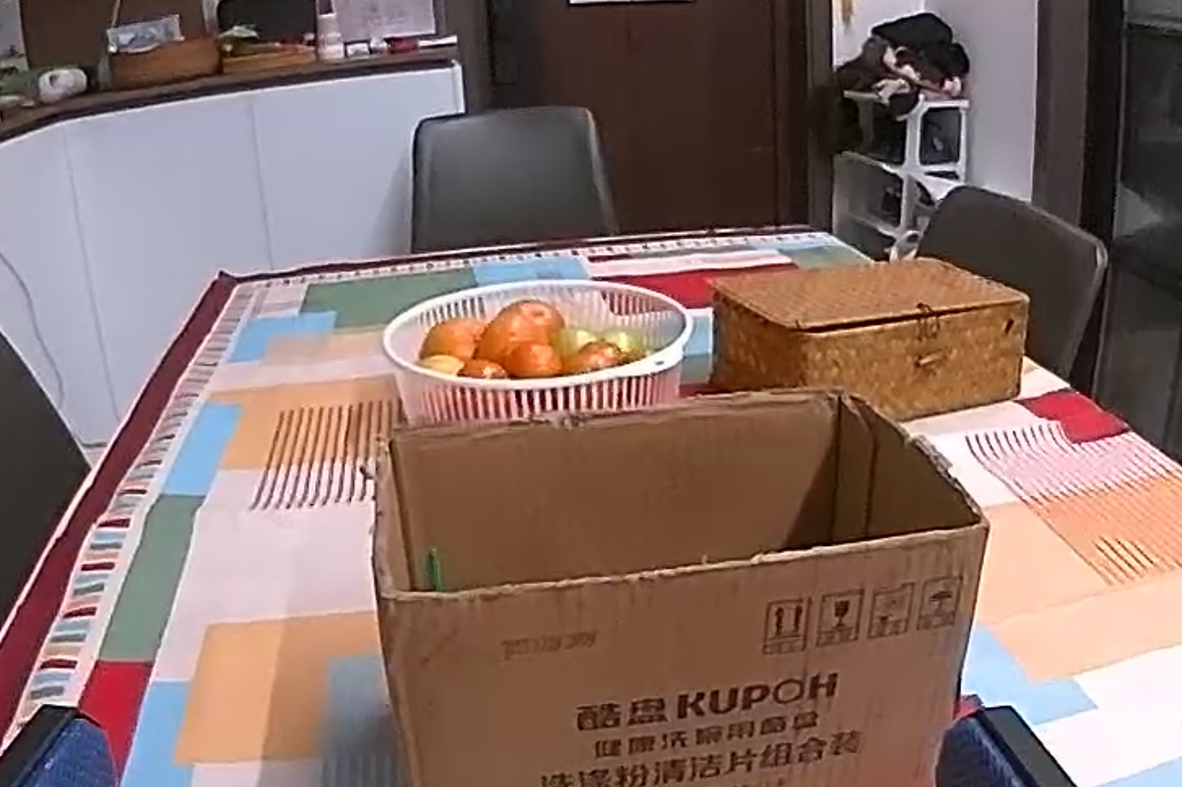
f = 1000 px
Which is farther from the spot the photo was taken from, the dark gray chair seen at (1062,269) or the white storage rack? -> white storage rack
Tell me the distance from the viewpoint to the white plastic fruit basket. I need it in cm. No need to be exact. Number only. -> 76
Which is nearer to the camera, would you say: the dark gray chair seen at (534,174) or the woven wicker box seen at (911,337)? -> woven wicker box
